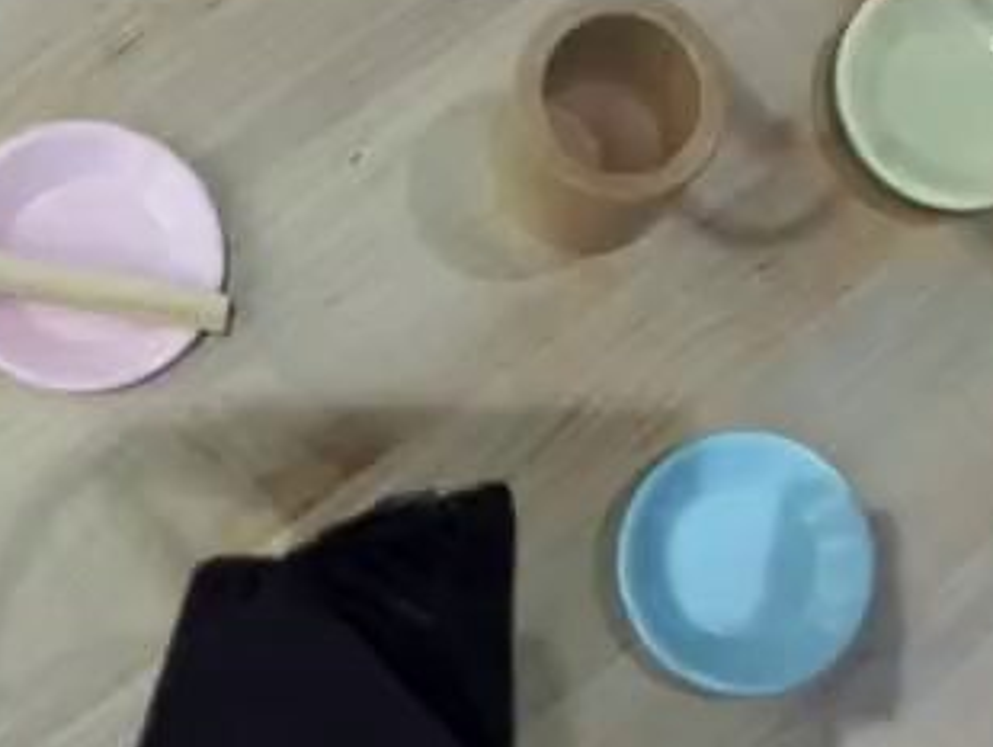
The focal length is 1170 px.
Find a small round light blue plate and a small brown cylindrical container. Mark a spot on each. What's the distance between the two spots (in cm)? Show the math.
Small round light blue plate: at (747, 562), depth ≈ 35.8 cm
Small brown cylindrical container: at (619, 110), depth ≈ 35.9 cm
Difference across the image ≈ 14.4 cm
Depth difference = 35.9 − 35.8 = 0.1 cm
Straight-line distance = √(difference across the image² + depth difference²) = √(14.4² + 0.1²) = 14.4 cm
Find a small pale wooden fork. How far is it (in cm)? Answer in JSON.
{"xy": [11, 277], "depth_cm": 32.7}
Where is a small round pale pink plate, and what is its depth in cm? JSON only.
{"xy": [84, 251], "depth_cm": 34.1}
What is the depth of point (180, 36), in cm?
35.5
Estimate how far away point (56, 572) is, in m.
0.337
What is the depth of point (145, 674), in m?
0.337
